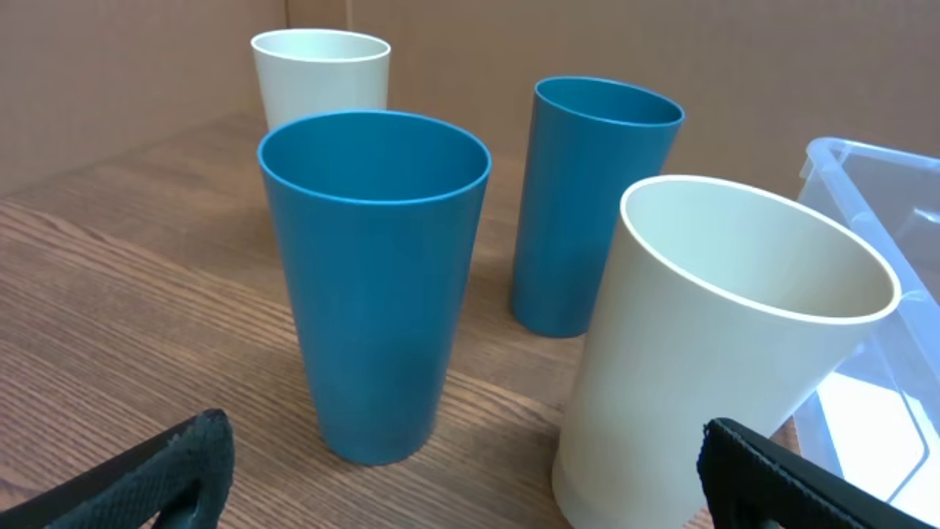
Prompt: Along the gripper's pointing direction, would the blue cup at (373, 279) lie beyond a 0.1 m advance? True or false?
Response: False

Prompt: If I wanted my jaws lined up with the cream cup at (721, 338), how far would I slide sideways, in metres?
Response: 0.075 m to the right or so.

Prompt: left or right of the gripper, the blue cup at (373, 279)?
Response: From what I can see, left.

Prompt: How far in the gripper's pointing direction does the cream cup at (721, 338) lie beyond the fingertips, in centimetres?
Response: I'd say 4.7 cm.

